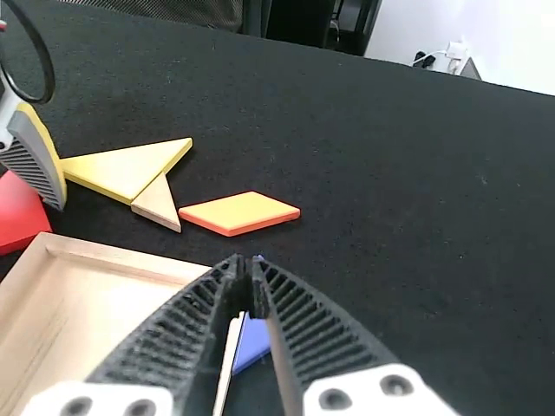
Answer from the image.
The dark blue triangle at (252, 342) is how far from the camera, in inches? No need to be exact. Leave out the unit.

8

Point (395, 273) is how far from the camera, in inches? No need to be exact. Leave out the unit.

9

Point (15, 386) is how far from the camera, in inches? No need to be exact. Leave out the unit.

7

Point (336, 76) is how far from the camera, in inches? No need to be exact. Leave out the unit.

14

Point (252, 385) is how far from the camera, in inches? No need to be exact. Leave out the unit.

7

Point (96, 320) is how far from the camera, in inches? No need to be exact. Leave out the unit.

8

